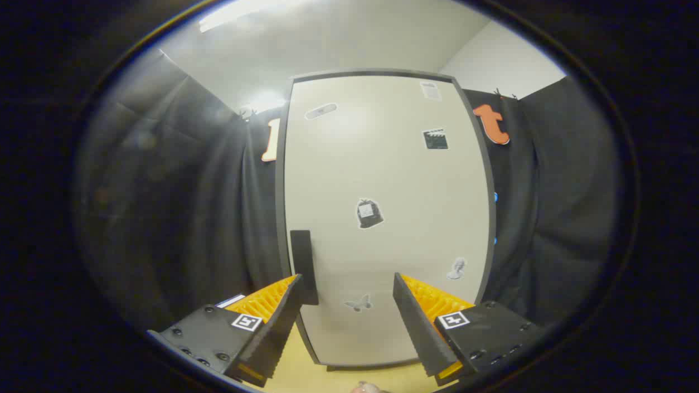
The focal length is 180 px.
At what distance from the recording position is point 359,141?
0.938 ft

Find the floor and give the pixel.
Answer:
[304,377]

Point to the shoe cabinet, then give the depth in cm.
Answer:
(382, 218), 26.9 cm

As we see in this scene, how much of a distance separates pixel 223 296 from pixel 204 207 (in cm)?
48.0

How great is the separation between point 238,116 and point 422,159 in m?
1.138

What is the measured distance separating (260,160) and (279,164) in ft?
2.479

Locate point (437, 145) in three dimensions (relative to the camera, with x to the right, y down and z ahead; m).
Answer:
(0.150, -0.102, 0.275)

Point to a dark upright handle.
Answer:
(302,266)

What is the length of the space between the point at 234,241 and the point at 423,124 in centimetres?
91.7

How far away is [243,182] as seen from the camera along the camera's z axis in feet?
2.803

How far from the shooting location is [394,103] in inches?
11.46

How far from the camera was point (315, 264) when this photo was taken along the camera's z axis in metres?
0.269

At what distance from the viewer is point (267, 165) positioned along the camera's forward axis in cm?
91.5

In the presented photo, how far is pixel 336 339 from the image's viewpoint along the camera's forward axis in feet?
0.820

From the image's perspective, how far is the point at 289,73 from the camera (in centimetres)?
117.8

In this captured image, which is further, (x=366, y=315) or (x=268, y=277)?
(x=268, y=277)

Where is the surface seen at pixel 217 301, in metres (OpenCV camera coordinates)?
(-0.608, 0.534, 0.522)

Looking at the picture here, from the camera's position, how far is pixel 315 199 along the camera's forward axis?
28.0 cm

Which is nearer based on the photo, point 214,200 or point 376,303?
point 376,303

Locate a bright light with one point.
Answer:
(247, 6)

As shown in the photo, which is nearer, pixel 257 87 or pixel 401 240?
pixel 401 240
